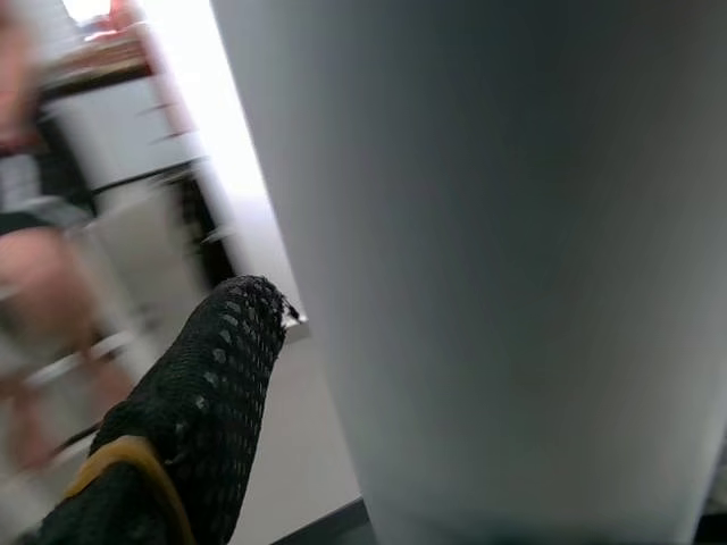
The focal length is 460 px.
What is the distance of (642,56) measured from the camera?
8.9 centimetres

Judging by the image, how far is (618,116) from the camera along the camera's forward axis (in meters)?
0.09

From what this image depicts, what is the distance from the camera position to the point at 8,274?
851 mm

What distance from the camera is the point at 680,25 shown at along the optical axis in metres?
0.09

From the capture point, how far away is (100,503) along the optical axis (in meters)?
0.16

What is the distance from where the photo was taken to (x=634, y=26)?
8.7 cm
